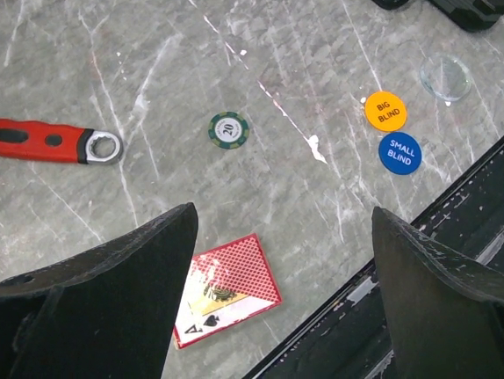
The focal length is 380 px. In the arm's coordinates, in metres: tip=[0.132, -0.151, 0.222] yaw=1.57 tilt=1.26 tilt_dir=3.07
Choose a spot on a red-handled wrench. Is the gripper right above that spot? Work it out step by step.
Red-handled wrench: pixel (34, 141)
Spot straight below the gripper: (244, 268)
Offset right in the image: about -0.189 m
Offset up in the image: about 0.102 m
Image right, in the arm's axes = (cos(yaw), sin(yaw)) = (cos(1.57), sin(1.57)) = (0.001, 1.000)
Image up, in the arm's axes = (-sin(yaw), cos(yaw)) = (-1.000, 0.001)
Move = offset right * image right + offset up * image up = -0.189 * (0.001, 1.000) + 0.102 * (-1.000, 0.001) = (-0.102, -0.189) m
Target = tip + move = (0.132, -0.151) + (-0.102, -0.189) = (0.030, -0.340) m
Length of the move = sqrt((-0.102)^2 + (-0.189)^2) = 0.215 m
Lined up (within 0.02 m)? 0.215 >= 0.02, so no
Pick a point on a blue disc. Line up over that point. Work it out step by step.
Blue disc: pixel (401, 155)
Spot straight below the gripper: (244, 268)
Offset right in the image: about 0.163 m
Offset up in the image: about 0.125 m
Image right, in the arm's axes = (cos(yaw), sin(yaw)) = (cos(1.57), sin(1.57)) = (0.001, 1.000)
Image up, in the arm's axes = (-sin(yaw), cos(yaw)) = (-1.000, 0.001)
Move = offset right * image right + offset up * image up = 0.163 * (0.001, 1.000) + 0.125 * (-1.000, 0.001) = (-0.125, 0.163) m
Target = tip + move = (0.132, -0.151) + (-0.125, 0.163) = (0.007, 0.012) m
Length of the move = sqrt((-0.125)^2 + 0.163^2) = 0.205 m
Lined up before the move (within 0.02 m)? 0.205 >= 0.02, so no
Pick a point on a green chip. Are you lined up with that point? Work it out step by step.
Green chip: pixel (228, 124)
Spot straight below the gripper: (244, 268)
Offset right in the image: about -0.023 m
Offset up in the image: about 0.142 m
Image right, in the arm's axes = (cos(yaw), sin(yaw)) = (cos(1.57), sin(1.57)) = (0.001, 1.000)
Image up, in the arm's axes = (-sin(yaw), cos(yaw)) = (-1.000, 0.001)
Move = offset right * image right + offset up * image up = -0.023 * (0.001, 1.000) + 0.142 * (-1.000, 0.001) = (-0.142, -0.023) m
Target = tip + move = (0.132, -0.151) + (-0.142, -0.023) = (-0.010, -0.174) m
Length of the move = sqrt((-0.142)^2 + (-0.023)^2) = 0.144 m
Lined up (within 0.02 m)? 0.144 >= 0.02, so no
